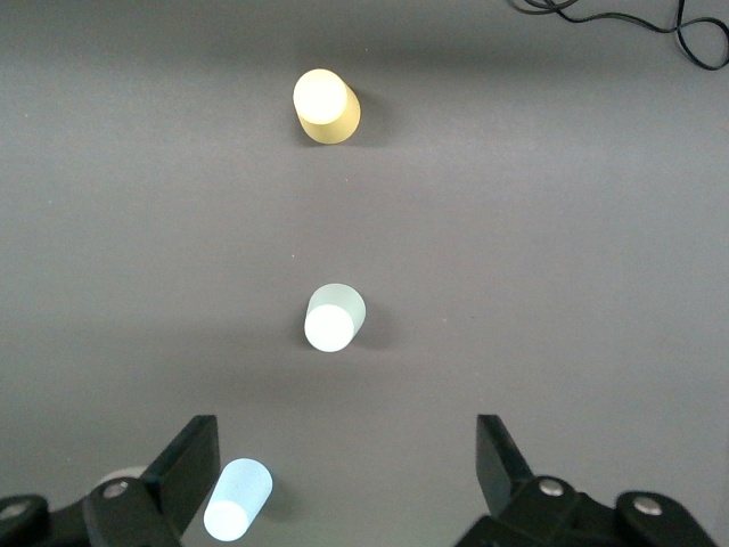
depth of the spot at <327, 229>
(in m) The depth is 0.573 meters.
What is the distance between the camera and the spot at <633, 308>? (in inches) Approximately 22.6 inches.
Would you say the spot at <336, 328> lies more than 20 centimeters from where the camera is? Yes.
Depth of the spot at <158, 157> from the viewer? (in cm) About 56.7 centimeters from the camera.
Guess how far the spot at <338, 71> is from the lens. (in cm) 54.2 centimeters or so.
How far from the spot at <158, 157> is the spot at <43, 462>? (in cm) Just about 48.0 centimeters.
